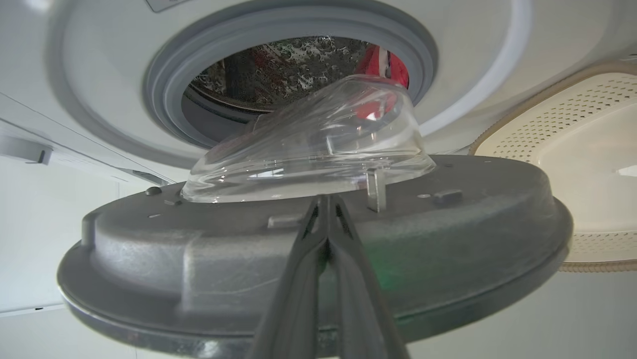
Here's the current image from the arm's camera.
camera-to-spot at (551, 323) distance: 37.4 cm
